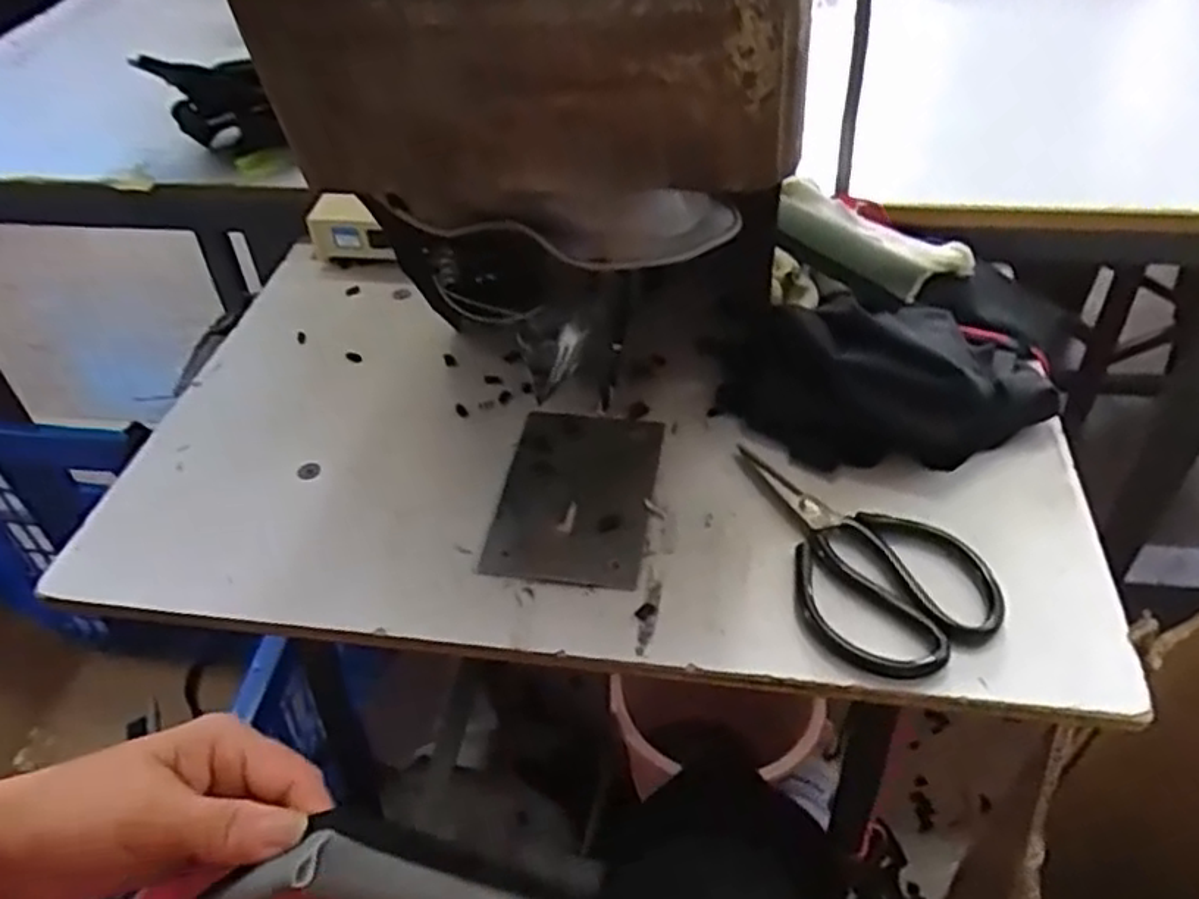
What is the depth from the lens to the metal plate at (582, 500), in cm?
55.7
